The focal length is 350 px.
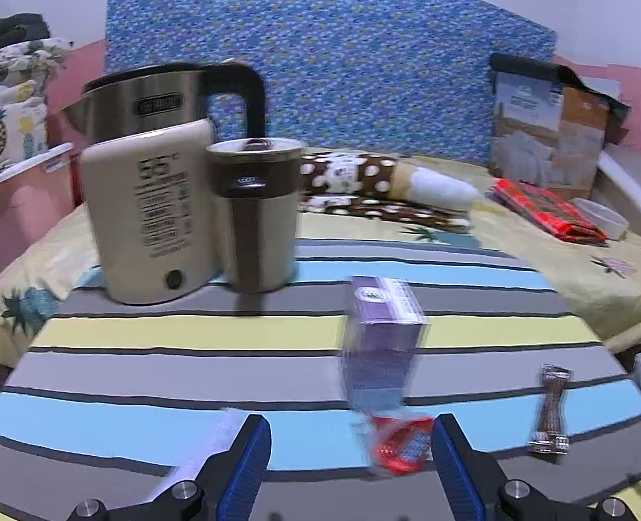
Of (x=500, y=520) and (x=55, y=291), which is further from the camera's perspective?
(x=55, y=291)

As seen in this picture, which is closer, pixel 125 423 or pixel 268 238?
pixel 125 423

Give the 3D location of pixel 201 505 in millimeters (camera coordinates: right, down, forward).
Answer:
(-30, 55, 64)

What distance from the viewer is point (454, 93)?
1304 millimetres

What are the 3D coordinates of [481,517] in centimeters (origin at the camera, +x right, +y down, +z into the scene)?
(3.5, 5.6, 5.6)

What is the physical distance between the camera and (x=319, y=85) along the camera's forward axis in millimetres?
1257

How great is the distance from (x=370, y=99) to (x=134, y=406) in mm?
1372

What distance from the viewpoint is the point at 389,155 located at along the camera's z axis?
138.1 cm

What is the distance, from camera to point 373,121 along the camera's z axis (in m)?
1.344

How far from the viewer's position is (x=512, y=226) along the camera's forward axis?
2.600 ft

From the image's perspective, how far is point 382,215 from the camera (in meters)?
0.737

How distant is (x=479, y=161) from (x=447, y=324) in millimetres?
1412

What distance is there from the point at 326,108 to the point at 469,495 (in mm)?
1408

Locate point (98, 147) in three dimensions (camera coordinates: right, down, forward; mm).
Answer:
(-187, -105, 243)

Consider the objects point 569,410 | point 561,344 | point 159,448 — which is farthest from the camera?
point 561,344

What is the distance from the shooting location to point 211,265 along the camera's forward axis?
0.340 meters

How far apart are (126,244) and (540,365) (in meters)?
0.379

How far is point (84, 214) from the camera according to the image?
0.785 meters

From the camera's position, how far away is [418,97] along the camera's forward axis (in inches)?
51.46

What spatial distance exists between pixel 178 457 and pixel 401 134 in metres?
1.434

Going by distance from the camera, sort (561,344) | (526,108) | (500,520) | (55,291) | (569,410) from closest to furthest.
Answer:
1. (500,520)
2. (569,410)
3. (561,344)
4. (55,291)
5. (526,108)

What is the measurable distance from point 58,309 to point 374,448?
340 mm

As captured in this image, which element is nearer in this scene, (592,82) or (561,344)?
(561,344)
